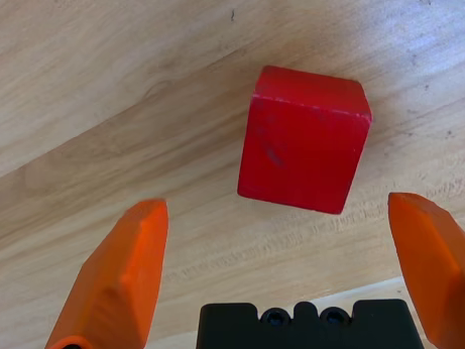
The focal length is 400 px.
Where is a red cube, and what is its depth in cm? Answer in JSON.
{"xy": [305, 140], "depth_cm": 13.3}
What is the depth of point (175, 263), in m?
0.23
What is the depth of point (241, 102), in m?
0.17
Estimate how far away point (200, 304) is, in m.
0.24
